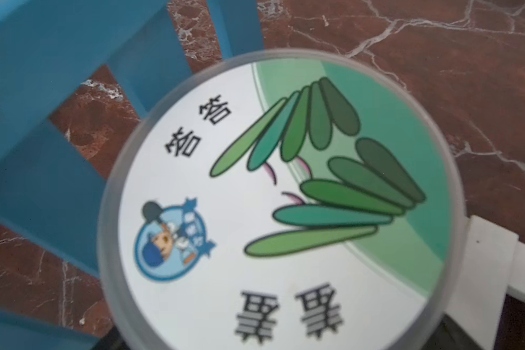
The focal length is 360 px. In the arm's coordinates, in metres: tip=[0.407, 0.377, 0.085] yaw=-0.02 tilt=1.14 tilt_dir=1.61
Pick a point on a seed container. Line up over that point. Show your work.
Seed container: pixel (280, 231)
Spot straight below the gripper: (286, 326)
Offset right in the picture ≈ 0.002 m
Offset up in the picture ≈ 0.010 m
Picture right, in the arm's axes = (cos(yaw), sin(yaw)) = (cos(-0.02), sin(-0.02)) = (1.000, -0.020)
Picture up, in the arm's axes = (-sin(yaw), cos(yaw)) = (0.020, 1.000)
Move = offset right * picture right + offset up * picture up = 0.002 * (1.000, -0.020) + 0.010 * (0.020, 1.000) = (0.002, 0.010) m
Target = tip + move = (0.407, 0.377) + (0.002, 0.010) = (0.409, 0.387) m
Distance to move = sqrt(0.002^2 + 0.010^2) = 0.010 m
Already lined up (within 0.02 m)? 0.010 < 0.02, so yes
